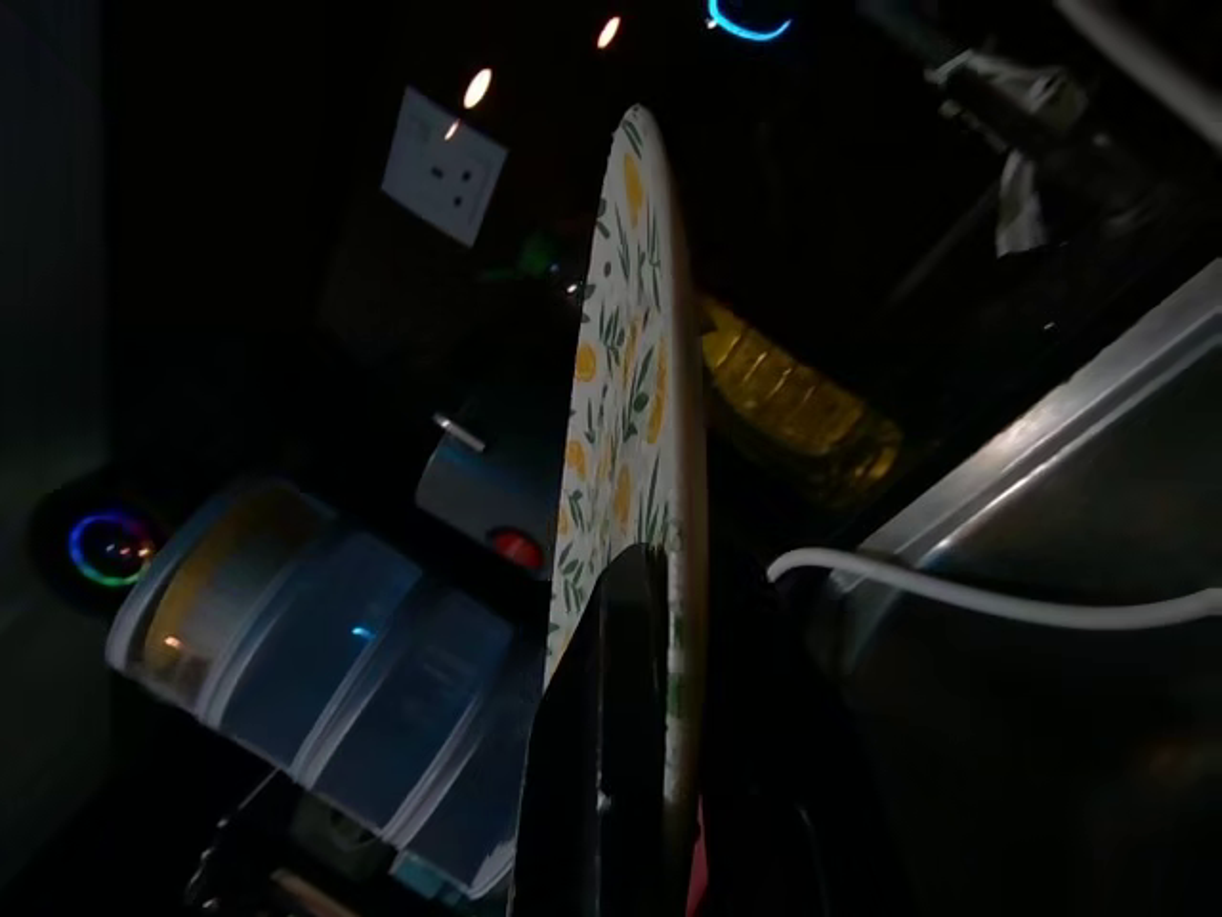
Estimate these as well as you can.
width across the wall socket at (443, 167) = 8.0 centimeters.
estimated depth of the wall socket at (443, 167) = 54.1 centimeters.
